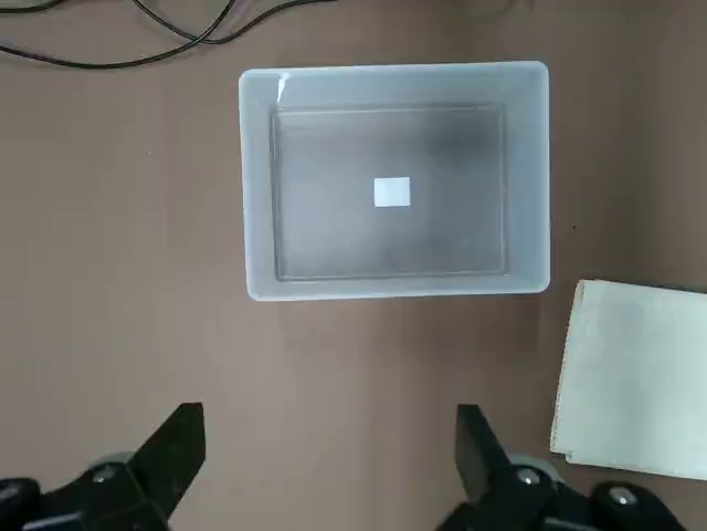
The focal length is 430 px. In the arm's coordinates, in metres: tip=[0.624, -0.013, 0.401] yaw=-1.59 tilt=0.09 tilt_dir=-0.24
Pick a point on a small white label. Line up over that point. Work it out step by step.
Small white label: pixel (391, 190)
Spot straight below the gripper: (348, 298)
Gap right in the image: about 0.055 m
Gap up in the image: about 0.139 m
Image right, in the arm's axes = (cos(yaw), sin(yaw)) = (cos(-1.59), sin(-1.59)) = (-0.019, -1.000)
Image up, in the arm's axes = (-sin(yaw), cos(yaw)) = (1.000, -0.019)
Move = gap right * image right + gap up * image up = 0.055 * (-0.019, -1.000) + 0.139 * (1.000, -0.019) = (0.138, -0.058) m
Target = tip + move = (0.624, -0.013) + (0.138, -0.058) = (0.762, -0.071) m
Distance to move = sqrt(0.138^2 + (-0.058)^2) = 0.150 m
Lined up already (within 0.02 m)? 0.150 >= 0.02, so no
